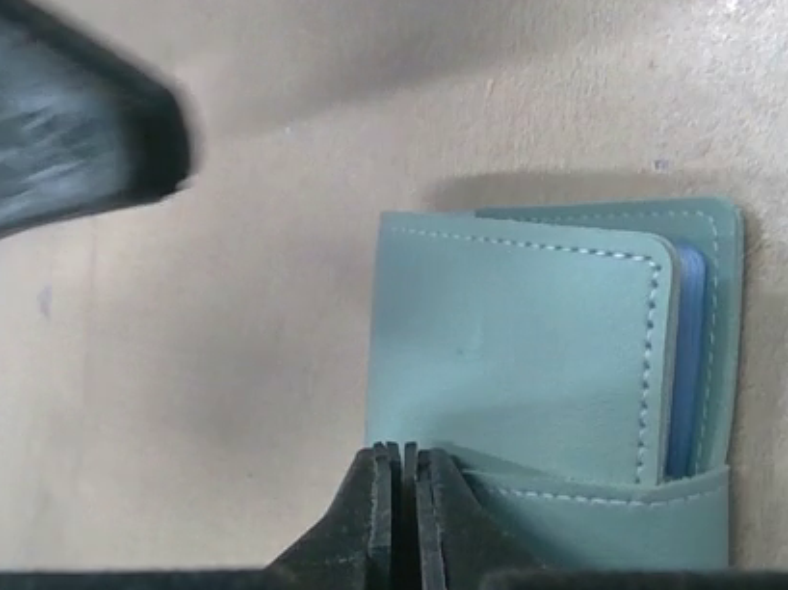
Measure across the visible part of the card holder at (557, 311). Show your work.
True size ≈ 6.5 cm
Edge pixels: (368, 383), (735, 383)
Apparent size = 735 - 368 = 367 px
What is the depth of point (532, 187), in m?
0.157
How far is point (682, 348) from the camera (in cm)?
12.1
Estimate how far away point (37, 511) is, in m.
0.332
